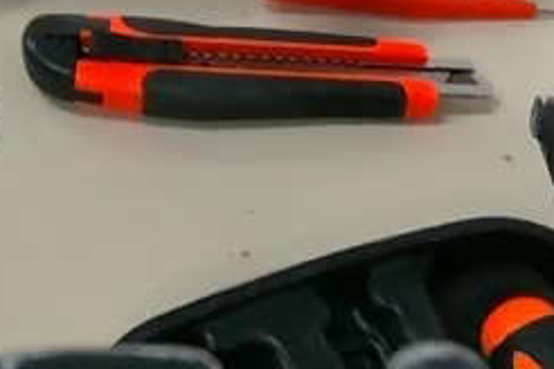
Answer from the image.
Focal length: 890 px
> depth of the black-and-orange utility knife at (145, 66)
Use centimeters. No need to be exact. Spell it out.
twenty-nine centimetres
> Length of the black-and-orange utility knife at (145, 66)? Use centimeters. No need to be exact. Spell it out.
fifteen centimetres
